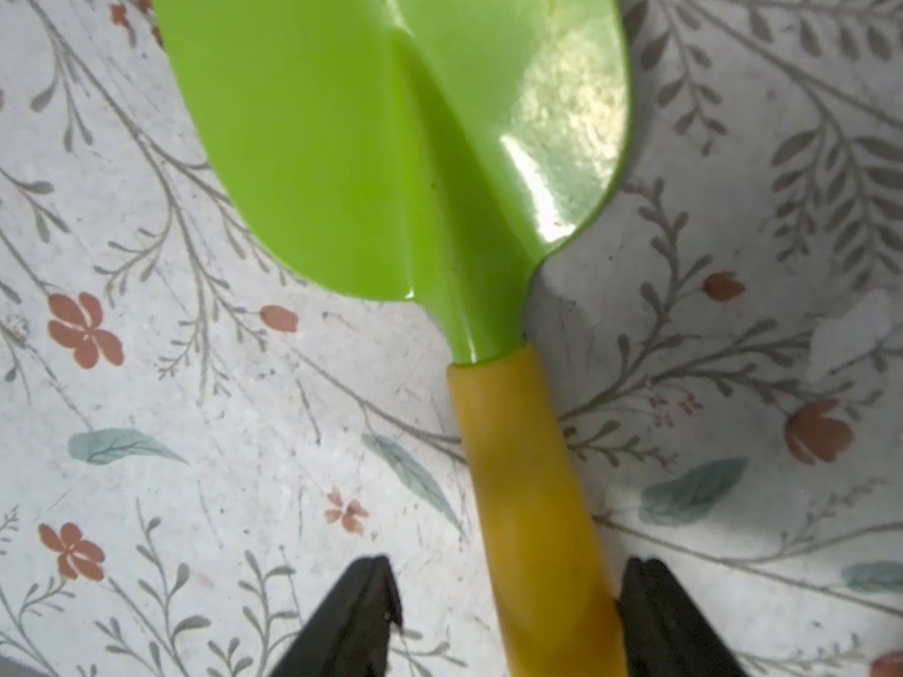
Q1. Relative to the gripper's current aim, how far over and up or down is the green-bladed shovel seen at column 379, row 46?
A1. 2.3 centimeters left, 7.8 centimeters up.

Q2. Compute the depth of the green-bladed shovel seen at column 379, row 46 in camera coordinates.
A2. About 9.3 centimeters.

